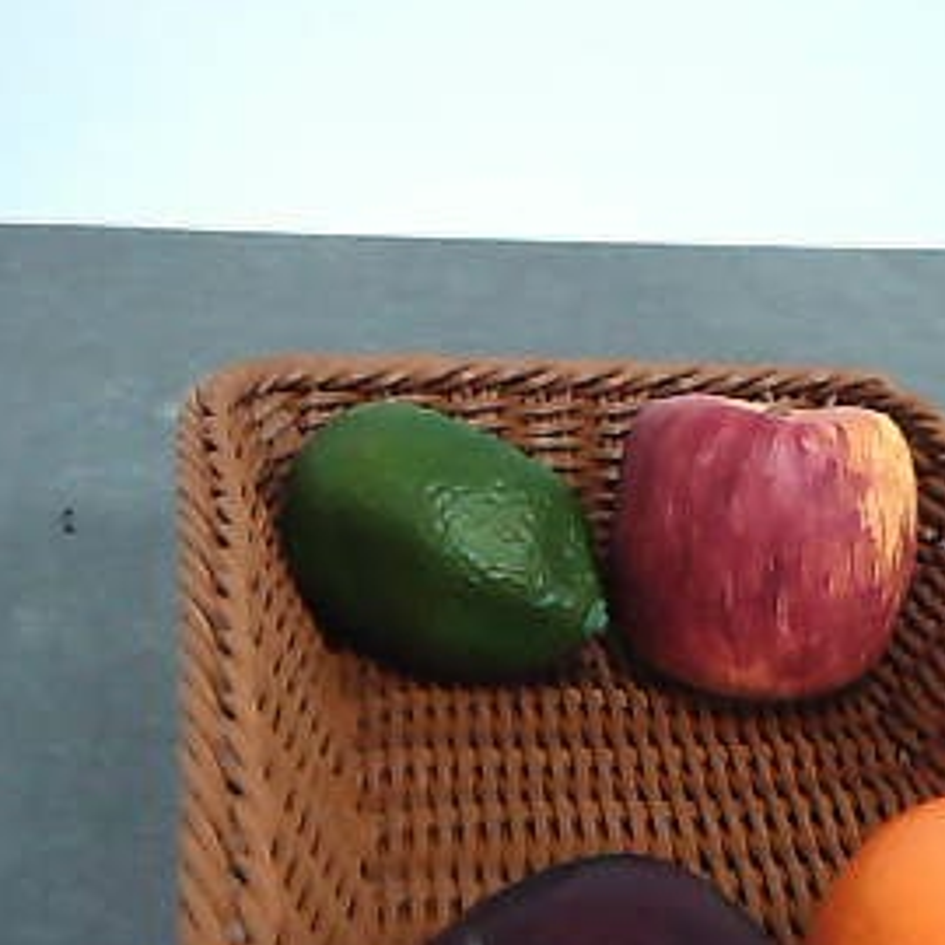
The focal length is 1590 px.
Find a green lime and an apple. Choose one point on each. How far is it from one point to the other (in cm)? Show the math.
Green lime: at (442, 547), depth ≈ 35.2 cm
Apple: at (768, 523), depth ≈ 34.2 cm
Offset in the image plane ≈ 7.1 cm
Depth offset = 35.2 − 34.2 = 1.0 cm
Total distance = √(offset in the image plane² + depth offset²) = √(7.1² + 1.0²) = 7.2 cm
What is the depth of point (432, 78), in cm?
67.8
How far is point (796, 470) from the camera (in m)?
0.343
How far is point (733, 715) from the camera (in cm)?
37.8
